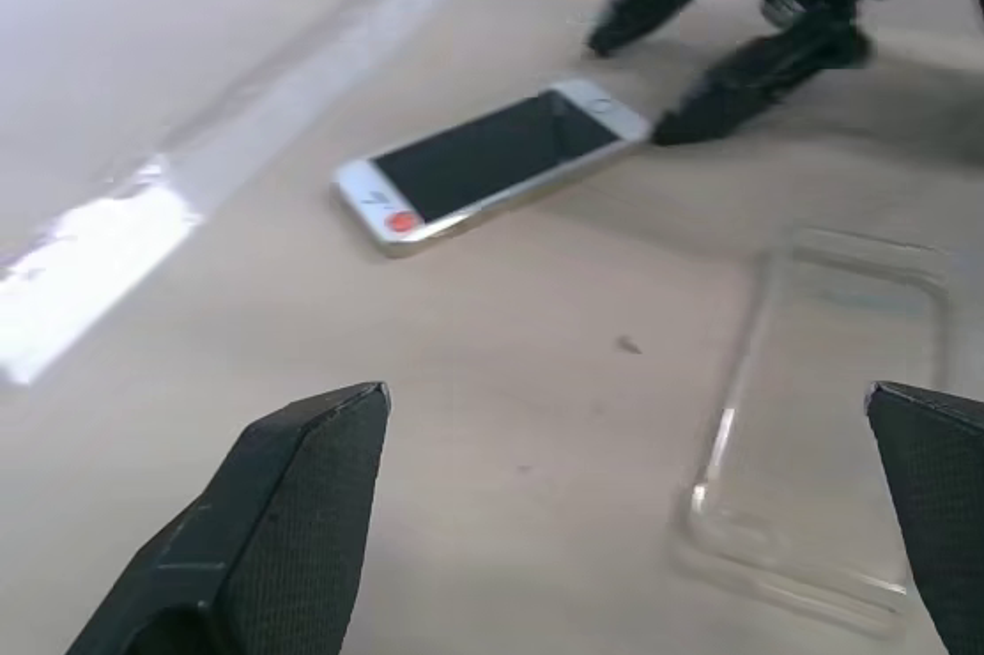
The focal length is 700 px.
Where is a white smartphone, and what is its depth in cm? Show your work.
Pixel: (418, 193)
Endpoints: (360, 215), (632, 111)
Apparent span = sqrt((632 - 360)^2 + (215 - 111)^2) = 291 px
True span: about 11.6 cm
Depth = focal length * true span / apparent span = 700 * 11.6 / 291 = 27.9 cm
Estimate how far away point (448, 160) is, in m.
0.27
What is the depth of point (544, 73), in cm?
30.7
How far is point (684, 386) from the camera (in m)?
0.20
